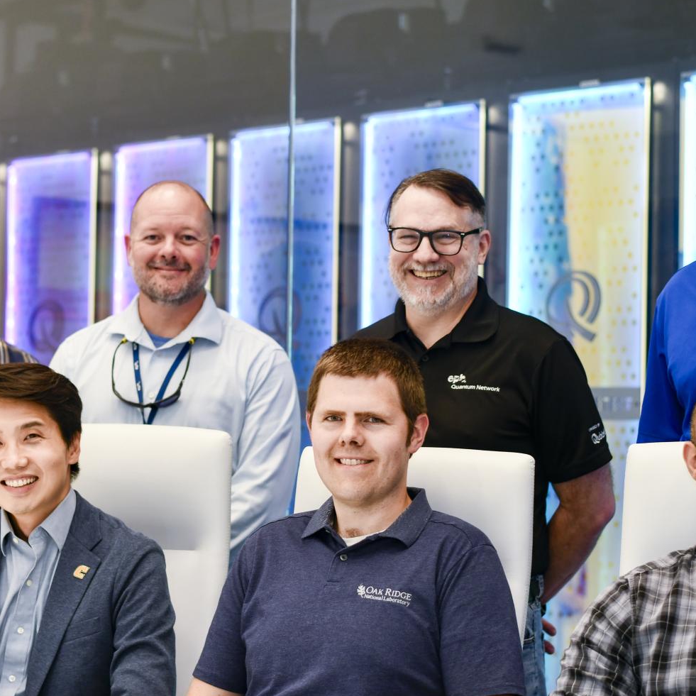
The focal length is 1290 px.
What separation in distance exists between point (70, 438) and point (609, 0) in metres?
2.91

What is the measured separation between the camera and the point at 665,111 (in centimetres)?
440

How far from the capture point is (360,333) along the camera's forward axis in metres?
2.81

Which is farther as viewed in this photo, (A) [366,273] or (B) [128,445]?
(A) [366,273]

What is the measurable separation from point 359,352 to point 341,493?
0.83 feet

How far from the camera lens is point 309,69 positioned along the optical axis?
5.20 meters

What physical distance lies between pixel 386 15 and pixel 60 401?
123 inches

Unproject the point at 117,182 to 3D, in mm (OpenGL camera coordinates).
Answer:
(-1023, 733, -5708)

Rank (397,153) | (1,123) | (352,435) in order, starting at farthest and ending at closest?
(1,123) > (397,153) > (352,435)

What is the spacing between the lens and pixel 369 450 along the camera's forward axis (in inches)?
86.7

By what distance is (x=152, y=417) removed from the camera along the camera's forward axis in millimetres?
3074

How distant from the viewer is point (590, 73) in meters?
4.56

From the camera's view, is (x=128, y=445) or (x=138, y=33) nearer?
(x=128, y=445)

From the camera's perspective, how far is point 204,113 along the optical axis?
5.50 m

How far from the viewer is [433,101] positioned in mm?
4922

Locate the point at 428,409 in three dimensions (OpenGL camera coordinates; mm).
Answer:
(166, -127, -2684)

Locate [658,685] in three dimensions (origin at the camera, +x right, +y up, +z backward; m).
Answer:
(0.48, -0.52, -1.99)

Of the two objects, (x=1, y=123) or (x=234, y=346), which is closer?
(x=234, y=346)

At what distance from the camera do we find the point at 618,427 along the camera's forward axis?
4.52m

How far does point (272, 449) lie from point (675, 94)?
7.09 ft

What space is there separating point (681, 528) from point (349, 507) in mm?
559

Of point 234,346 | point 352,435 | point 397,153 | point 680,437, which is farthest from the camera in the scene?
point 397,153

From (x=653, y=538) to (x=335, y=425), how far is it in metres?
0.57
